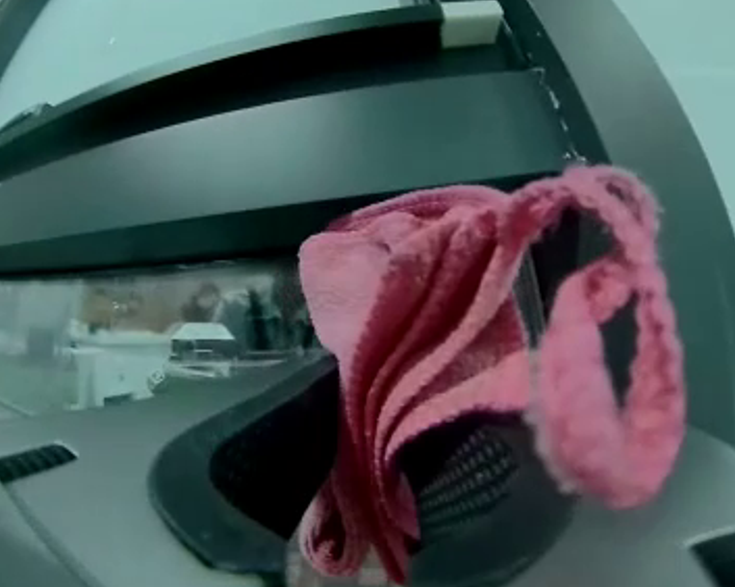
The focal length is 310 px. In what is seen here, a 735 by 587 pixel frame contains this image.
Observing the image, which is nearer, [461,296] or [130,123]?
[461,296]

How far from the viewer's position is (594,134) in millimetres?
104

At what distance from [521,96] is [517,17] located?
2.23 inches

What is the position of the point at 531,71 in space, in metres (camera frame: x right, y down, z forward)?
(0.089, -0.112, 0.125)

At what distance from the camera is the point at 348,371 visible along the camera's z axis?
0.108 metres

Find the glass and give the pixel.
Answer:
(109, 325)

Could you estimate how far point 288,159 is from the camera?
137 millimetres

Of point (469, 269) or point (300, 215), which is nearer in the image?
point (469, 269)

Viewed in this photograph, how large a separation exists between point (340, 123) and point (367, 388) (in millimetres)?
117

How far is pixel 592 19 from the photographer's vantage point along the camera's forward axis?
0.345 ft

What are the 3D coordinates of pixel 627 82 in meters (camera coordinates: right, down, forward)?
(0.128, -0.093, 0.101)

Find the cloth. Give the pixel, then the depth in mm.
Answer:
(440,304), 102 mm

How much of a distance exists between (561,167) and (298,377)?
13.6cm

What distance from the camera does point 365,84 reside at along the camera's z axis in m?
0.145

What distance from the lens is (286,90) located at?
0.500ft

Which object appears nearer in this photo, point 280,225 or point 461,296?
point 461,296

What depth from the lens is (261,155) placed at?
0.458 ft

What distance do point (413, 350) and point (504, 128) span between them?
10.9cm

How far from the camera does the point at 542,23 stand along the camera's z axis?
108mm
